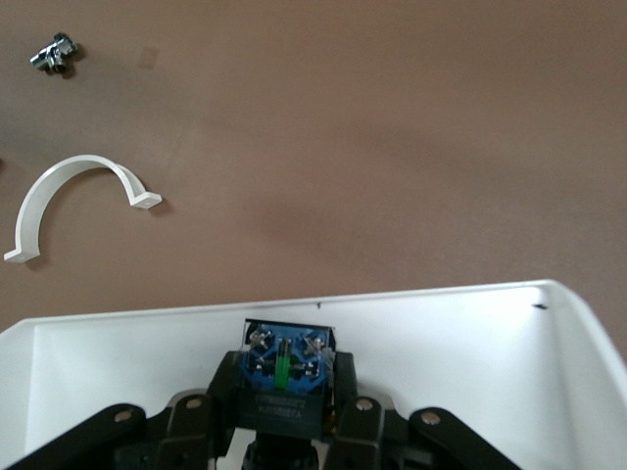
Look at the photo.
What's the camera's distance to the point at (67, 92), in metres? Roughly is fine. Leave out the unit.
0.49

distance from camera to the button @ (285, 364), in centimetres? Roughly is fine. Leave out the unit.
13

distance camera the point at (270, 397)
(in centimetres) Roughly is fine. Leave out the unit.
12

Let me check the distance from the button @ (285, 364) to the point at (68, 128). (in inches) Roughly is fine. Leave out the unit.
20

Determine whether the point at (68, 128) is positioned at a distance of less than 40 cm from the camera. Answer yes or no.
No

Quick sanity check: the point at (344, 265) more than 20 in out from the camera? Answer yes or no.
No

